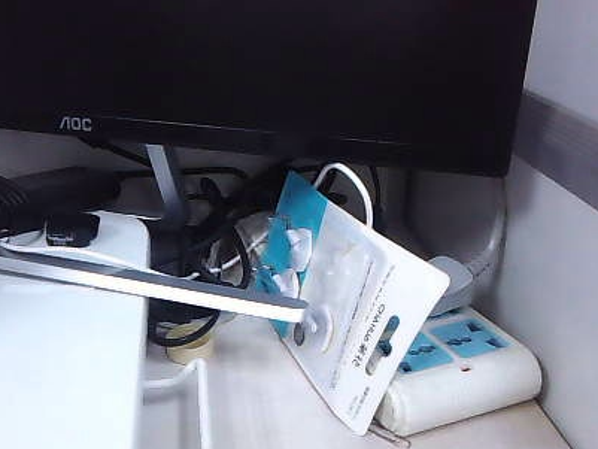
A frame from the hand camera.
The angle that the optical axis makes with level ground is 23 degrees.
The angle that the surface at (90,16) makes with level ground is 89 degrees.
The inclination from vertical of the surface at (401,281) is 18 degrees.
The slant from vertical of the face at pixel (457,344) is 88 degrees.
